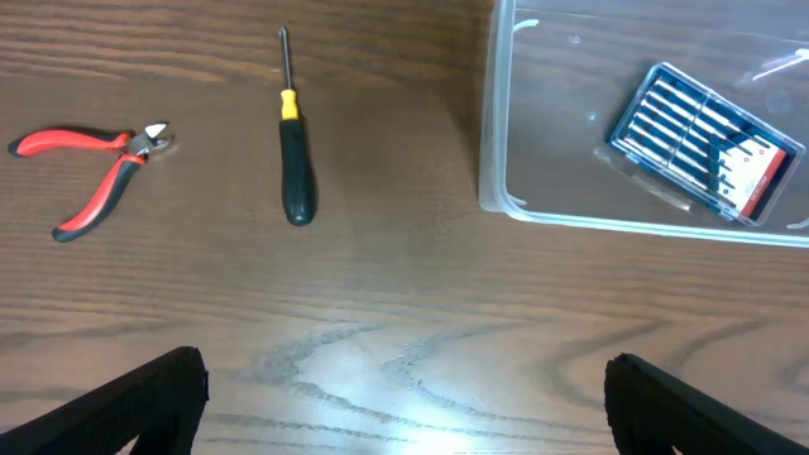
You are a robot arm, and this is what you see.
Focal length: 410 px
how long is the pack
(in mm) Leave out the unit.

142

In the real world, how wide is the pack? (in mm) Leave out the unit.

80

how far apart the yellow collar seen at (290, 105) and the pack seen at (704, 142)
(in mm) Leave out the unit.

326

